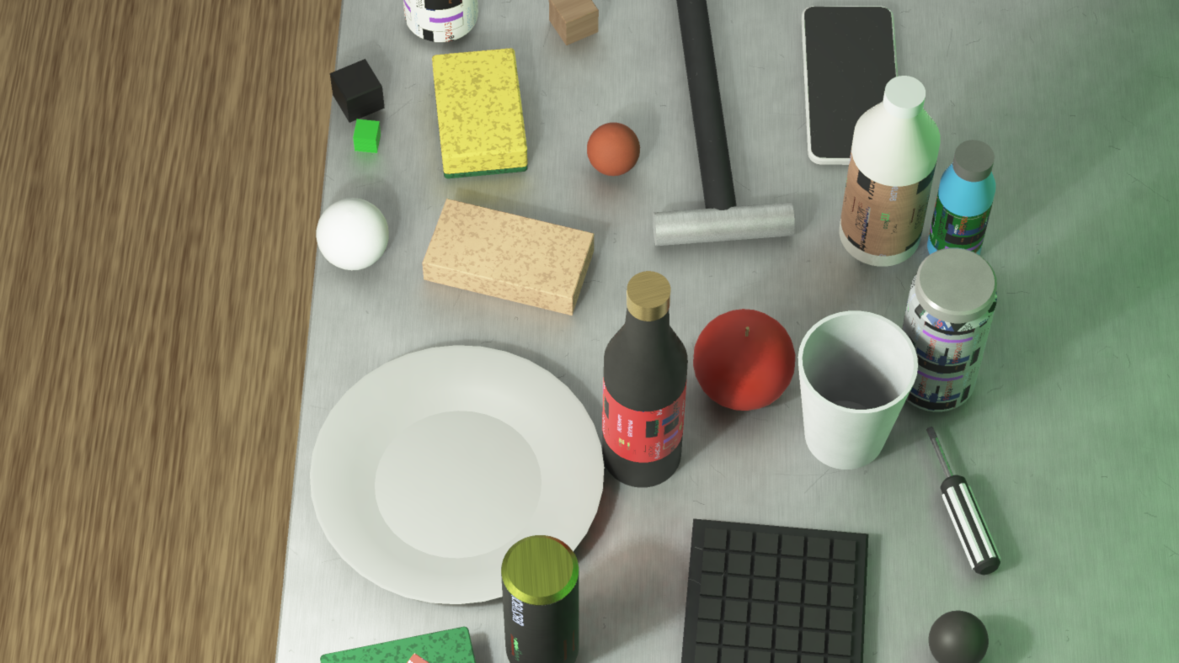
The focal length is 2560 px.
- Report the depth value at the bottle at (889, 176). Use m. Answer in a sentence.
- The z-distance from the camera to the bottle at (889, 176) is 1.92 m.
- What depth does the camera see the cube at (357, 90) at, in m? Answer in a sentence.
- The cube at (357, 90) has a depth from the camera of 2.07 m.
- Range to the ball at (613, 149), in m? Answer in a sentence.
- Judging by eye, the ball at (613, 149) is 2.04 m from the camera.
- The plate at (453, 470) is how far from the camera, in m? Answer in a sentence.
- The depth of the plate at (453, 470) is 1.92 m.
- If you measured from the camera, would the surface at (1037, 145) or the surface at (170, 522) be closer? Answer in a sentence.
- The surface at (1037, 145) and the surface at (170, 522) differ in depth, and the closer of them is the surface at (1037, 145).
- Judge whether the surface at (846, 476) lies more than 3 m away from the camera. Write 1 for yes and 0 for no.
- 0
